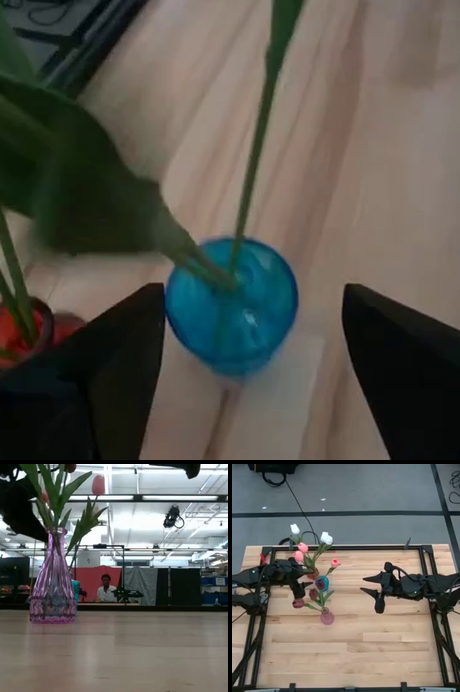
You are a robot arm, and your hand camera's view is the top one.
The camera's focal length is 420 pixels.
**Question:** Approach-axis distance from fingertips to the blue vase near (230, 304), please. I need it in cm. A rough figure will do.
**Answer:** Only counting the approach direction, the blue vase near (230, 304) is forward of the fingertip plane by 9 centimeters.

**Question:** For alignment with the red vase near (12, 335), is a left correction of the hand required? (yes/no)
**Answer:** yes

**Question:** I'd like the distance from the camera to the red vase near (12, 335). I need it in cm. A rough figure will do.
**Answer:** The red vase near (12, 335) is at a depth of 19 centimeters.

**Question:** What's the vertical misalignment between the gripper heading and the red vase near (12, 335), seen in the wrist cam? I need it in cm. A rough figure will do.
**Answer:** According to the wrist camera, the red vase near (12, 335) sits relative to the claw's center line at 5 centimeters down.

